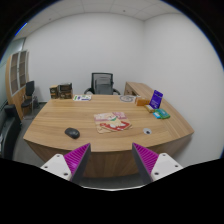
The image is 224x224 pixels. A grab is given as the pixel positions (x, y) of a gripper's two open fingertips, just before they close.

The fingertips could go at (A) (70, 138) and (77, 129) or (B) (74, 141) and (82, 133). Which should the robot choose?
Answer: A

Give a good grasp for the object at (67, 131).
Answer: [[72, 139], [79, 130]]

